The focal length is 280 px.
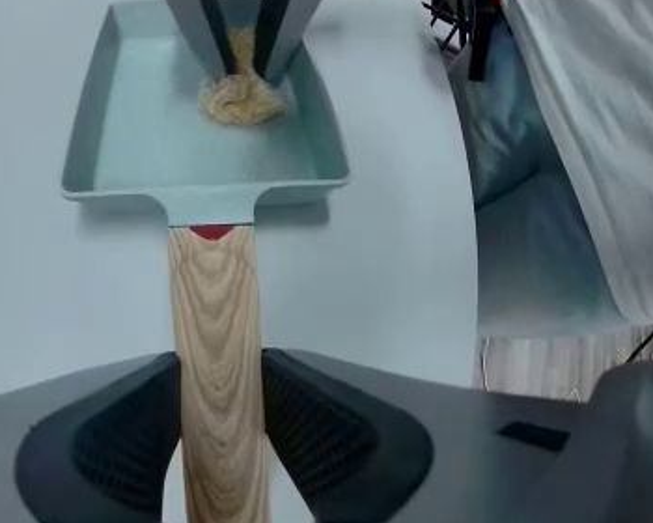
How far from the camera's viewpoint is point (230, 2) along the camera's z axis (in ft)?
0.53

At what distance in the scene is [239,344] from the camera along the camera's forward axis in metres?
0.10

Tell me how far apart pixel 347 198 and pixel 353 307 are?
7.3cm

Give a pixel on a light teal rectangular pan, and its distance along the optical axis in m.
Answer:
(138, 120), 0.147 m

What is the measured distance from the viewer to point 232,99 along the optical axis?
0.16m

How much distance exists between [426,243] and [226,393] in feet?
0.56

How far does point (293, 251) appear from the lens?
0.565 ft

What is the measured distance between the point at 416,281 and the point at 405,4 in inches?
16.24

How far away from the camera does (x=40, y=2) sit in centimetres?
12.3

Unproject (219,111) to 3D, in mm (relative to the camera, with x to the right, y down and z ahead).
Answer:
(-66, -100, 160)

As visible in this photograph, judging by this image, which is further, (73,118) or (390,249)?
(390,249)

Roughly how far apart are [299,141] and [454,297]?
0.515ft

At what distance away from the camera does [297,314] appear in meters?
0.16

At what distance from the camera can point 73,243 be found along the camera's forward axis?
0.382 ft

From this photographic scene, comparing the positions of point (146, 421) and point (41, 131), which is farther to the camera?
point (41, 131)

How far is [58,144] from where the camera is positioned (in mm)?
120

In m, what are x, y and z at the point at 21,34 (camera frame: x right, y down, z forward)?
(-0.286, -0.228, 0.111)

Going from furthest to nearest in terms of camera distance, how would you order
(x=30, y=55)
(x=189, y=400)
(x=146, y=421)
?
(x=30, y=55) > (x=189, y=400) > (x=146, y=421)
